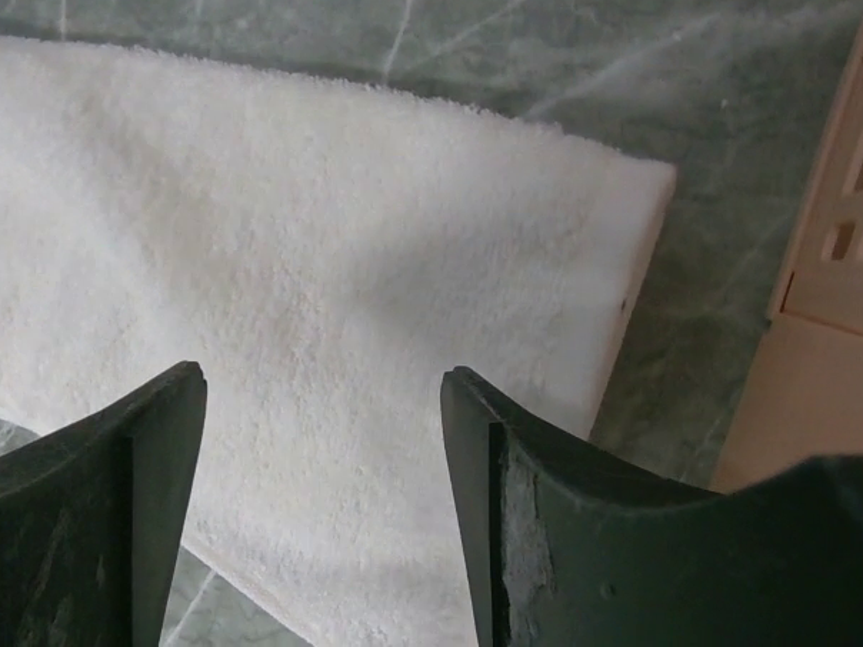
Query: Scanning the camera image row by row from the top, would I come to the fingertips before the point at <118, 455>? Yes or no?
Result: yes
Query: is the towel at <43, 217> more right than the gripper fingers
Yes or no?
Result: no
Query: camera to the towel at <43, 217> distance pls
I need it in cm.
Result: 24.3 cm
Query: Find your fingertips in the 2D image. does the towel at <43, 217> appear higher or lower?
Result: higher
